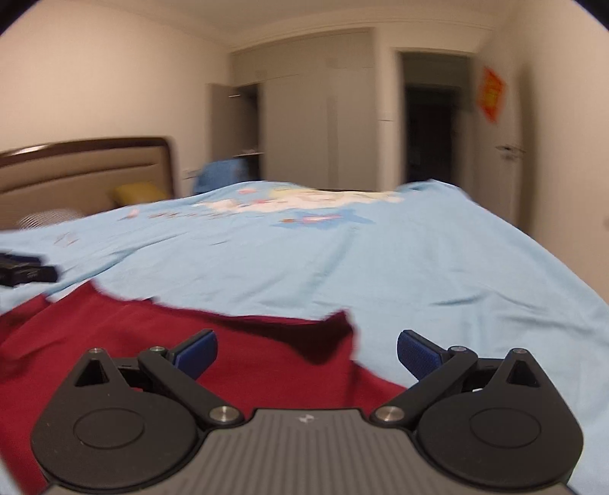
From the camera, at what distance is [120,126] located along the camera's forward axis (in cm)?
172.5

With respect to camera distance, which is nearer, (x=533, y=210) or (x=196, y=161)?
(x=533, y=210)

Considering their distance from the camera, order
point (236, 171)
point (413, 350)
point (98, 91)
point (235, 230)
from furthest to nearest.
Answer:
point (236, 171) > point (98, 91) > point (235, 230) > point (413, 350)

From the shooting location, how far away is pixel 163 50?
1.840 meters

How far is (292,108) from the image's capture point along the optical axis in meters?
2.652

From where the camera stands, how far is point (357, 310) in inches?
11.85

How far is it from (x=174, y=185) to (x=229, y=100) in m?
1.480

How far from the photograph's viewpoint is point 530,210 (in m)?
1.768

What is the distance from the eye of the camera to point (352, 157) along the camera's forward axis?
8.628ft

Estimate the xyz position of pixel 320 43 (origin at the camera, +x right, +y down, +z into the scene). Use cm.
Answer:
(13.7, -232.8, 231.0)

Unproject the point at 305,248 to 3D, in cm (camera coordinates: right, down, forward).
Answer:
(-0.4, -2.8, 51.2)

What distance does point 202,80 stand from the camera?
2.429 m

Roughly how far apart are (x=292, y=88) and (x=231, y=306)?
2.951 metres

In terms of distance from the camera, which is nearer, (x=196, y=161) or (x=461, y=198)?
(x=461, y=198)

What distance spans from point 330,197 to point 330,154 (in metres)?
1.593

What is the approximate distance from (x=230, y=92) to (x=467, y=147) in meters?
3.132

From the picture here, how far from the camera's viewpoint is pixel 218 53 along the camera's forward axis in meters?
2.509

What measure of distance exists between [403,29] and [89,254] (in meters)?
3.103

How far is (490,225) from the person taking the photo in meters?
0.539

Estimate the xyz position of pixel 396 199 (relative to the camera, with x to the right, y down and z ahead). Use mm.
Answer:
(364, -263, 1104)

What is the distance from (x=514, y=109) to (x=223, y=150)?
9.577 ft

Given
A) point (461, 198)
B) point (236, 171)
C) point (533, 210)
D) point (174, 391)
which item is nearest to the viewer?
point (174, 391)

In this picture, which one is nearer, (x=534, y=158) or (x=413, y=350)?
(x=413, y=350)
